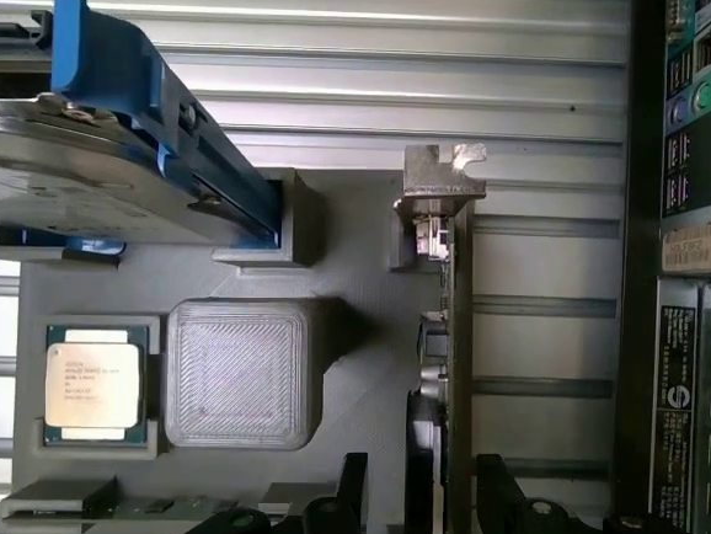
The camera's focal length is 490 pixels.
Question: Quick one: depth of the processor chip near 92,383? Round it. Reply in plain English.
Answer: Measured from the camera, the processor chip near 92,383 is 8 in away.

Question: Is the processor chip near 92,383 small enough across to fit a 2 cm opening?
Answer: no

